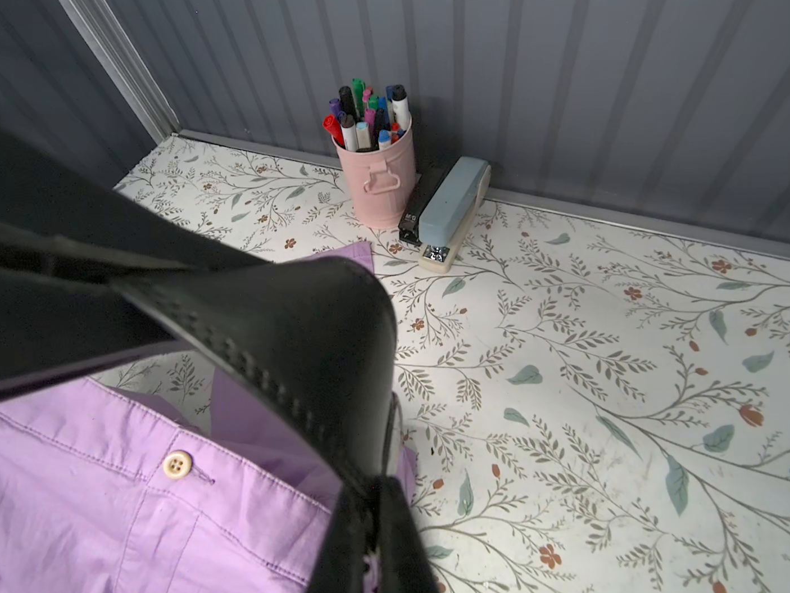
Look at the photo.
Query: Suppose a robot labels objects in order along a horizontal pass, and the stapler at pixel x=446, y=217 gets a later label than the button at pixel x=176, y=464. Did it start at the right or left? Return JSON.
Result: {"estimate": "left"}
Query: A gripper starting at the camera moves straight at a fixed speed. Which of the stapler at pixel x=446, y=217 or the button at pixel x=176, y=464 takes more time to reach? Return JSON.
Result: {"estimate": "the stapler"}
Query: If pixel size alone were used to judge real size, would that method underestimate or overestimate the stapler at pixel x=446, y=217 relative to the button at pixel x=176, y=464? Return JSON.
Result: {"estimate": "underestimate"}
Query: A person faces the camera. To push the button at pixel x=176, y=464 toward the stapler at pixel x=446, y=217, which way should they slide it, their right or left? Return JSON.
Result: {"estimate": "left"}
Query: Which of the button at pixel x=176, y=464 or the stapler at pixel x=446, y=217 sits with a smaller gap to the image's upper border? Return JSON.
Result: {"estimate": "the stapler"}
